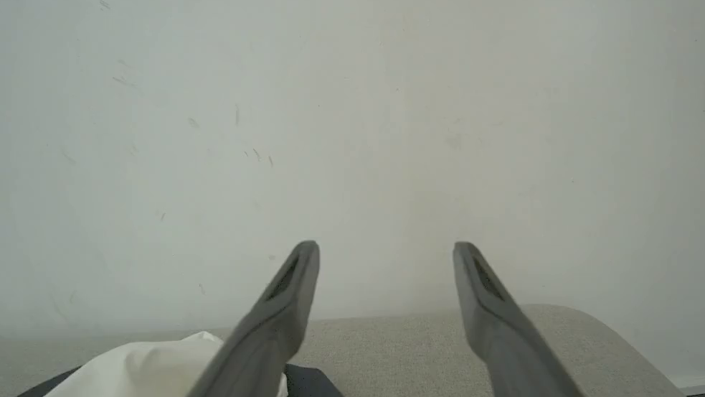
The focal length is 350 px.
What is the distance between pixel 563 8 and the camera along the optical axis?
16.56 inches

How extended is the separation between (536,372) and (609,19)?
21.03 inches

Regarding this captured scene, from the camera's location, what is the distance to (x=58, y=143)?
0.529 m

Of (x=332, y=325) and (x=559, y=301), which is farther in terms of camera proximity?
(x=559, y=301)

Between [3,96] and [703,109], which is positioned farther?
[3,96]

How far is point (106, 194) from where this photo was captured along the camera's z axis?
548mm

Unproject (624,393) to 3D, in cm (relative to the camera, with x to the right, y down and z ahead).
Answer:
(24.6, 17.8, 28.6)

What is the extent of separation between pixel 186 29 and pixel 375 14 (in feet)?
0.782

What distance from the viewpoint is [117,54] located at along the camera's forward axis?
0.483 meters

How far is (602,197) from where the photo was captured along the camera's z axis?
488mm

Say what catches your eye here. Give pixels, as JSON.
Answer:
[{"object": "garment", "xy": [117, 388]}]

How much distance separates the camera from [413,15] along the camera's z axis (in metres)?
0.439

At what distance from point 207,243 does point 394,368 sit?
356 millimetres

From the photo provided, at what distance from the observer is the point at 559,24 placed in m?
0.426

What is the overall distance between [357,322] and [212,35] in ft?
1.327

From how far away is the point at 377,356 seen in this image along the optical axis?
1.185 feet

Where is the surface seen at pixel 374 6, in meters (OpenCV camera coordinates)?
(0.028, -0.238, 0.439)
